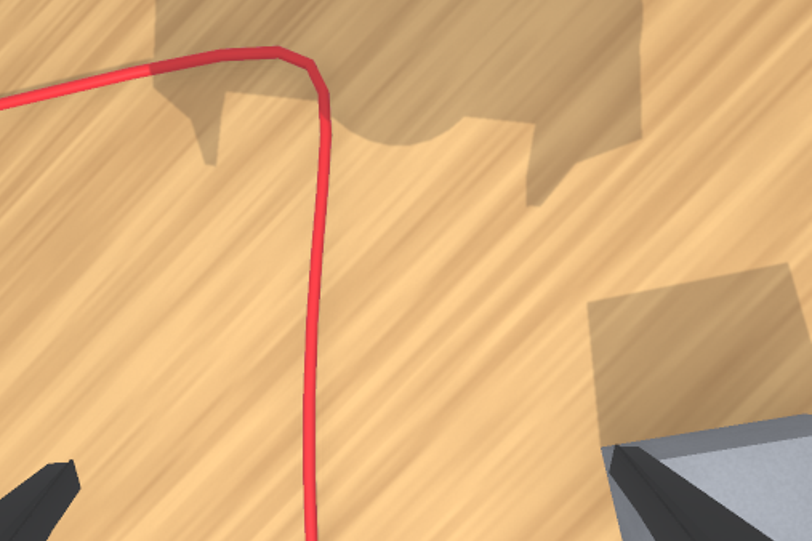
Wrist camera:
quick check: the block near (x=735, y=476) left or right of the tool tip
right
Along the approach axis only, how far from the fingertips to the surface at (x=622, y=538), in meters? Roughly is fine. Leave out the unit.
0.03
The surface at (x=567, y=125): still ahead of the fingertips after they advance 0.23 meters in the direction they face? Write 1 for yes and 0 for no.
0
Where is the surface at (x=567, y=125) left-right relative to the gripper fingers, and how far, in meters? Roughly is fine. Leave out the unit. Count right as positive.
+0.07
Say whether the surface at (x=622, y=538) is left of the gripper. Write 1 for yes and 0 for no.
0
